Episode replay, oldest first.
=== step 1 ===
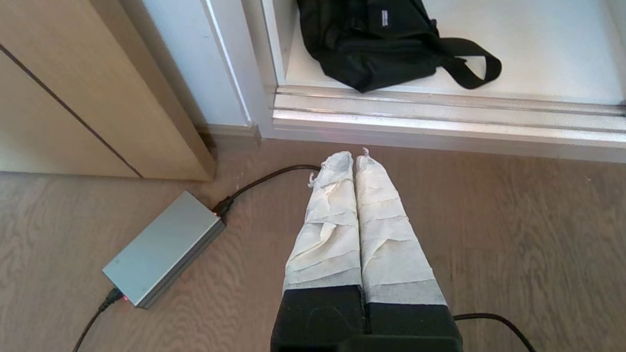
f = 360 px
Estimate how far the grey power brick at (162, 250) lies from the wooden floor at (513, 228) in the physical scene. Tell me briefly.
Best guess: 707 millimetres.
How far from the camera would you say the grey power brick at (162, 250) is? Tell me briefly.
684 millimetres, roughly.
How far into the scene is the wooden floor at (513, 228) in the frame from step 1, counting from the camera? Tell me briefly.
Close to 735 millimetres.
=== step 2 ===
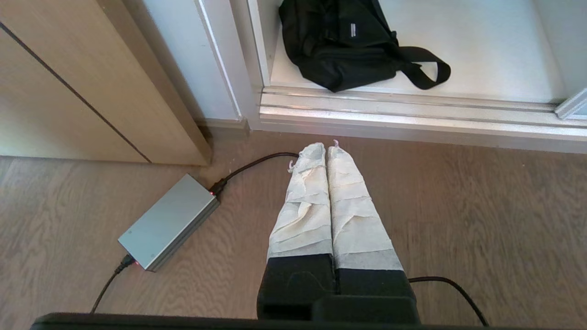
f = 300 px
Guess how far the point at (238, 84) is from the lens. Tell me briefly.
Close to 658 millimetres.
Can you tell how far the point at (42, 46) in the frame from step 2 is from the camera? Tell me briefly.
Roughly 418 millimetres.
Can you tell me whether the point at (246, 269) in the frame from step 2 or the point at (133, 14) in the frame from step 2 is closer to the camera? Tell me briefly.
Closer: the point at (133, 14) in the frame from step 2
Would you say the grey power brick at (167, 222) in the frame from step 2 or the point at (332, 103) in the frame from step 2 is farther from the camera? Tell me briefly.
The point at (332, 103) in the frame from step 2 lies farther out.
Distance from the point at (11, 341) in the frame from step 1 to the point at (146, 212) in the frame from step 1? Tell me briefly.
approx 337 millimetres
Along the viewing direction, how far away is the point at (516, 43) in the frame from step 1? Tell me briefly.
Its depth is about 847 millimetres.
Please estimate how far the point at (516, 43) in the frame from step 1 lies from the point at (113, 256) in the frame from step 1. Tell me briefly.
About 1025 millimetres apart.
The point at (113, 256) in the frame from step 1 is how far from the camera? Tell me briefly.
743 millimetres or so.
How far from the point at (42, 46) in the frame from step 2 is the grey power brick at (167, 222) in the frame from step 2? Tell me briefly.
Approximately 405 millimetres.
